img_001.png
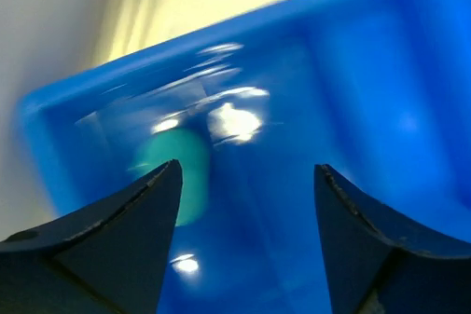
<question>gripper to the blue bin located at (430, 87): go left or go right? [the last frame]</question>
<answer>Right.</answer>
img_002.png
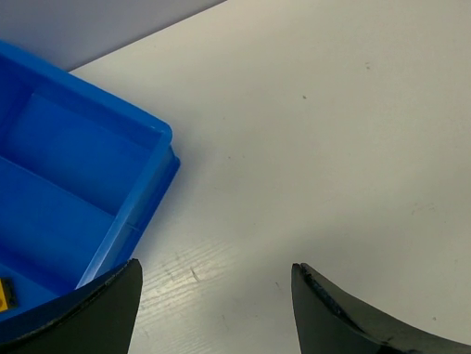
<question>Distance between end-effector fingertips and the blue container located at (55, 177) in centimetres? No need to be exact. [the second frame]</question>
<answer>30 centimeters.</answer>
